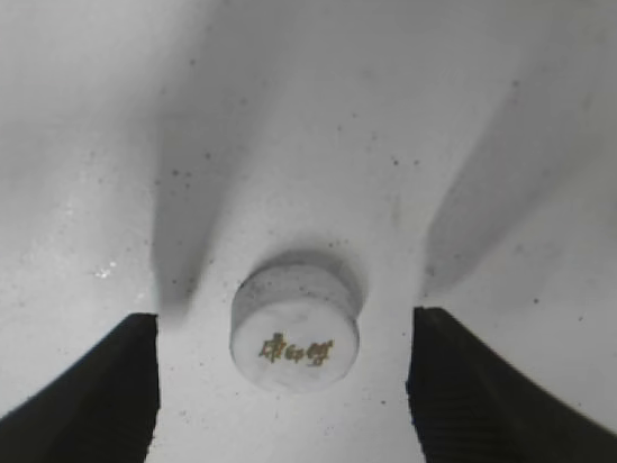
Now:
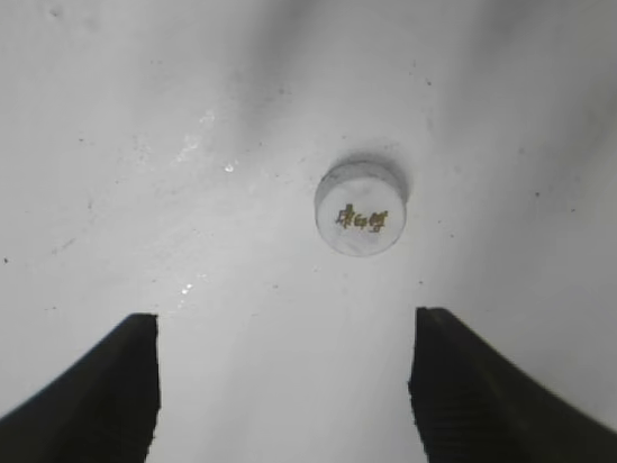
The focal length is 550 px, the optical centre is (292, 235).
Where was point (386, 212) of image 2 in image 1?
[330, 342]
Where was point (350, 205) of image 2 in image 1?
[278, 334]
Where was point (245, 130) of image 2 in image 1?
[123, 223]
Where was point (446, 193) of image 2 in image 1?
[414, 301]
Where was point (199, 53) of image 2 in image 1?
[39, 113]
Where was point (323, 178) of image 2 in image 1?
[241, 284]
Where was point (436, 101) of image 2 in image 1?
[401, 186]
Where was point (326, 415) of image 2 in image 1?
out of view
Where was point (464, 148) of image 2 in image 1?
[440, 246]
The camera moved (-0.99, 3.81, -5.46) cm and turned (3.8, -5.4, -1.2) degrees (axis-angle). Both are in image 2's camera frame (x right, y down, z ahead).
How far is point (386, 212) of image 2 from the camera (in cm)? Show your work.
Match in image 1: (330, 342)
Lens distortion: small
With the camera's turn undone = (330, 342) rotated by (-3.8, 5.4, 1.2) degrees = (381, 383)
Parallax in y = 383 − 212 = 171 px
Pixels from centre = 383 − 235 = 148 px
Depth = (focal length × move down − pixels from centre × move ahead) ÷ parallax = (550 × 3.81 − 148 × (-5.46)) ÷ 171 = (2095.5 − (-808.08)) ÷ 171 = 2903.58 ÷ 171 = 17.0 cm
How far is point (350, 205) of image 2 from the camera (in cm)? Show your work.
Match in image 1: (278, 334)
Lens distortion: small
With the camera's turn undone = (278, 334) rotated by (-3.8, 5.4, 1.2) degrees = (328, 373)
Parallax in y = 373 − 205 = 168 px
Pixels from centre = 373 − 235 = 138 px
Depth = (focal length × move down − pixels from centre × move ahead) ÷ parallax = (550 × 3.81 − 138 × (-5.46)) ÷ 168 = (2095.5 − (-753.48)) ÷ 168 = 2848.98 ÷ 168 = 17.0 cm
